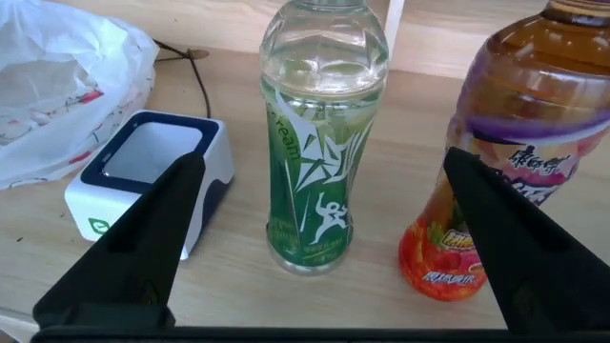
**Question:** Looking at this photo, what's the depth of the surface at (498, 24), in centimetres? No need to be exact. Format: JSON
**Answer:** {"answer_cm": 47}

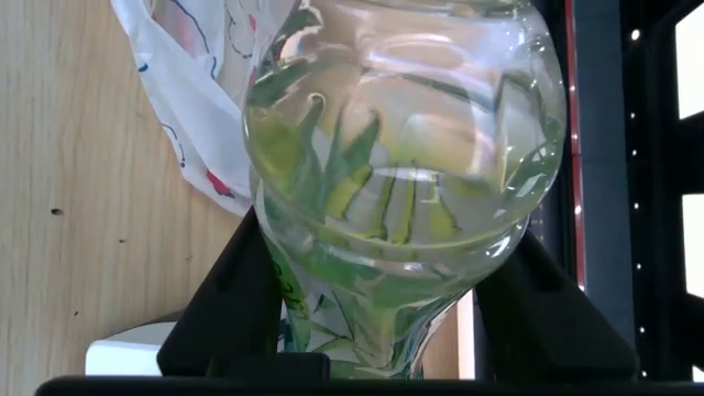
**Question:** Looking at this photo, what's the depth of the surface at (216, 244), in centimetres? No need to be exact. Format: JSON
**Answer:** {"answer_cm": 25}

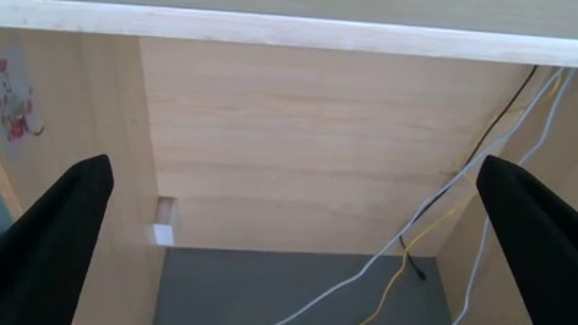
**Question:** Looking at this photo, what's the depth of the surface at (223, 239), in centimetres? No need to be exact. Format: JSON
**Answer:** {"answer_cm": 126}

